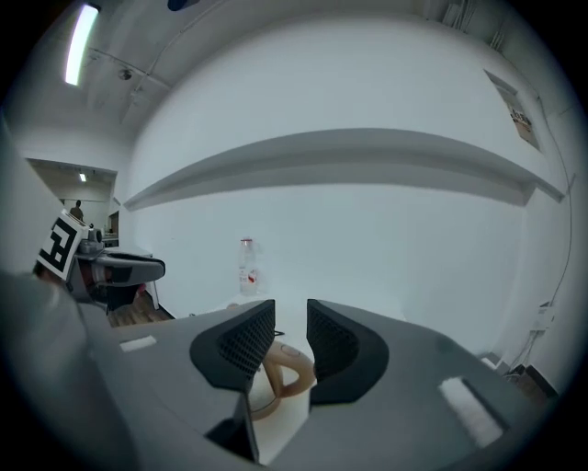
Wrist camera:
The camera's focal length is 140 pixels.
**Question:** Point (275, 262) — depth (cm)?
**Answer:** 66 centimeters.

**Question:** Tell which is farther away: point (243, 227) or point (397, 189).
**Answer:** I think point (243, 227).

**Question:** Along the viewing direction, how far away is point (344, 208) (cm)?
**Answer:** Approximately 54 centimeters.

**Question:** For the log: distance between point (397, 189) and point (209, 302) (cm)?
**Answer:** It comes to 130 centimeters.

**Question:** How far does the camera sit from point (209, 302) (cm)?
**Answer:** Somewhere near 86 centimeters.

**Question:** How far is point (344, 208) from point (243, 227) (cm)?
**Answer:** Looks like 51 centimeters.

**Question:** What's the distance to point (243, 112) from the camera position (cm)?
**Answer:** It's 49 centimeters away.

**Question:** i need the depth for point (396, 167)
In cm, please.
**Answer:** Maybe 46 centimeters.

